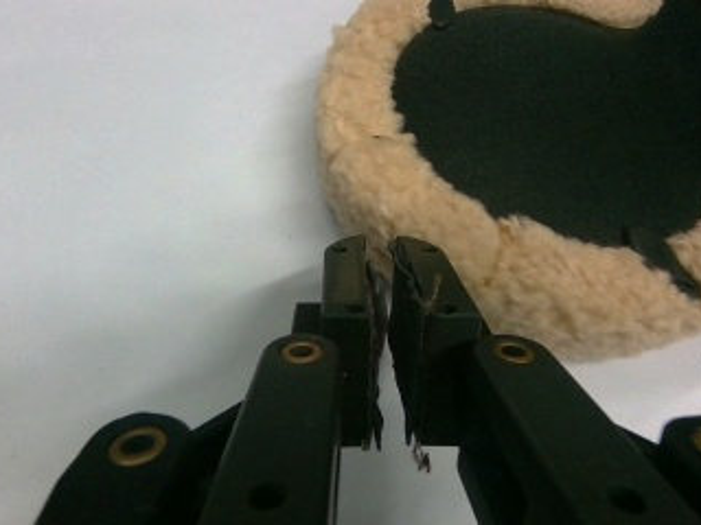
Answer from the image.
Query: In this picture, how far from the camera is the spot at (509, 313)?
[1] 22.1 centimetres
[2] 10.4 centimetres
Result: [2] 10.4 centimetres
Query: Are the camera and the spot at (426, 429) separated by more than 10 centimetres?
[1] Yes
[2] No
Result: [2] No
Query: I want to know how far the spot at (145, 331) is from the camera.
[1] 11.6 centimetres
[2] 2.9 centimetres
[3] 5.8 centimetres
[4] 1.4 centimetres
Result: [1] 11.6 centimetres
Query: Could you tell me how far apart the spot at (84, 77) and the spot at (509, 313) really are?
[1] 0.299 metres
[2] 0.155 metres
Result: [2] 0.155 metres
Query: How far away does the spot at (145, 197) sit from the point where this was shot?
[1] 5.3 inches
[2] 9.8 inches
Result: [1] 5.3 inches
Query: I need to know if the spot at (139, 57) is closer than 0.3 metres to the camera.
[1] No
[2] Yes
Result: [2] Yes
